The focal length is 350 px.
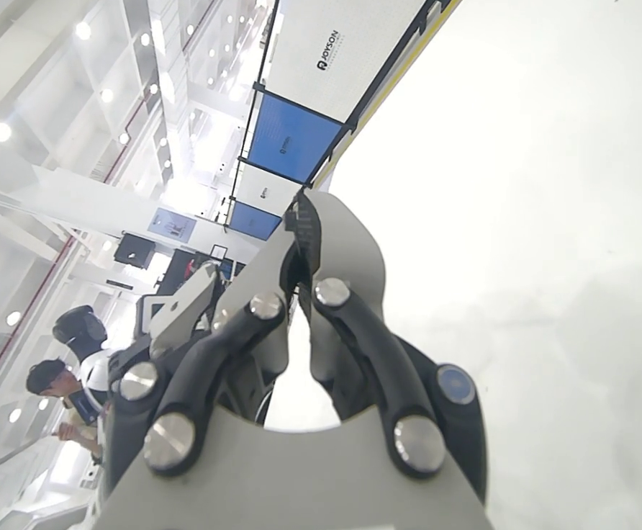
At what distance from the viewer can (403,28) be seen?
208.3 cm

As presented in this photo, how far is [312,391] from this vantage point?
1.451 feet

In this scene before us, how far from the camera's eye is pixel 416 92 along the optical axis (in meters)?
0.405

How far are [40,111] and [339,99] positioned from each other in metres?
5.708

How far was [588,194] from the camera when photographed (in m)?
0.170

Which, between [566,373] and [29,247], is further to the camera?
[29,247]

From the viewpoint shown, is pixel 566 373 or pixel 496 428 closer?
pixel 566 373

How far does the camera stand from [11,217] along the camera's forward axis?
5377mm

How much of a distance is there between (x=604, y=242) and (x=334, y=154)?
337.6 cm

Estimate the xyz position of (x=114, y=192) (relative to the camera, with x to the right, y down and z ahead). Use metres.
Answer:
(-3.406, -1.221, 5.061)

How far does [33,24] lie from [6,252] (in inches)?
156.29

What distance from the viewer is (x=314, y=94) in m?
2.732

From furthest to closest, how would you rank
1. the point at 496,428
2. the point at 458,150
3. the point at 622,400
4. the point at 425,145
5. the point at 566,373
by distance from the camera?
the point at 425,145
the point at 458,150
the point at 496,428
the point at 566,373
the point at 622,400

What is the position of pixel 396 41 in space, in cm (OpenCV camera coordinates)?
(55.8, -162.9, 217.1)

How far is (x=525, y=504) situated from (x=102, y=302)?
7.775 m

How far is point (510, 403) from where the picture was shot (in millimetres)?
182

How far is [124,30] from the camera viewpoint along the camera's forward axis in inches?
218.97

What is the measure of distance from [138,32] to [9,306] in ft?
19.711

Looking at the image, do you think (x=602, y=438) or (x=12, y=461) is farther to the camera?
(x=12, y=461)

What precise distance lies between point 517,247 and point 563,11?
0.172 meters

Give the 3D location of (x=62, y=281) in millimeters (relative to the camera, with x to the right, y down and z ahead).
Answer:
(-5057, 286, 6178)

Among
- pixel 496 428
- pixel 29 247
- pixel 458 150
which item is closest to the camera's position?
pixel 496 428

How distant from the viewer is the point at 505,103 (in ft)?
0.799
